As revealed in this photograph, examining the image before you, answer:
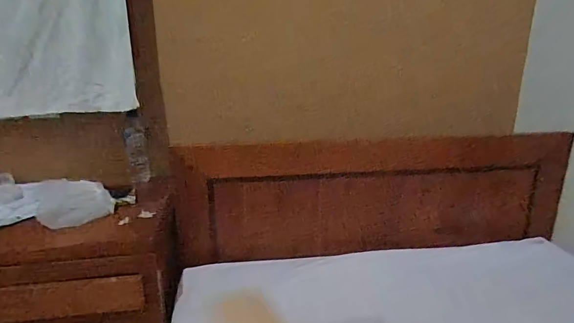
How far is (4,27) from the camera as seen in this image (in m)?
0.871

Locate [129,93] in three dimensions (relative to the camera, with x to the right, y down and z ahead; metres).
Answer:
(-0.400, -0.172, 0.918)

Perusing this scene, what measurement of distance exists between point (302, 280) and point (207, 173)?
15.72 inches

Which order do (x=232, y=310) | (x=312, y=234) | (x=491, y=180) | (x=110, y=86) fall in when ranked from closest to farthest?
(x=232, y=310) < (x=491, y=180) < (x=110, y=86) < (x=312, y=234)

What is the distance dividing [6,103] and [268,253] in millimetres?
790

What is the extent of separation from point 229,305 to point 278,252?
45.5cm

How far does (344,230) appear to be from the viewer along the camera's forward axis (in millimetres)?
1005

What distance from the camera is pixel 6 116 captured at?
92.8 centimetres

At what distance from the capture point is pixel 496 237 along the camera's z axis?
87.8cm

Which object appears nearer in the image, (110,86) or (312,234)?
(110,86)

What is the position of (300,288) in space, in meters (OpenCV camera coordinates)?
(0.032, 0.303, 0.865)

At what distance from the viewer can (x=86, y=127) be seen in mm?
1032

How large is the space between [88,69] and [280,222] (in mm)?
646

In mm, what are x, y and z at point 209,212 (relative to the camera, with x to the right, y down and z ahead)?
(-226, 150, 1060)

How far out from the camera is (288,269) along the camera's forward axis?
88.4cm

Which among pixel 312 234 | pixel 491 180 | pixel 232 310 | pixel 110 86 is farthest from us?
pixel 312 234

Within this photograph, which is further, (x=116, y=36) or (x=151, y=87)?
(x=151, y=87)

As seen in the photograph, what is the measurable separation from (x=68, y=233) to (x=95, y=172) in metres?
0.332

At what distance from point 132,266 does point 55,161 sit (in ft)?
1.665

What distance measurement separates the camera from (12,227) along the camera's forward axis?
801 millimetres

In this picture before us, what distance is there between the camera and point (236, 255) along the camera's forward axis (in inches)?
42.74

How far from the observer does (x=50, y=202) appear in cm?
85.1

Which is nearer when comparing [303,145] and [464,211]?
[464,211]
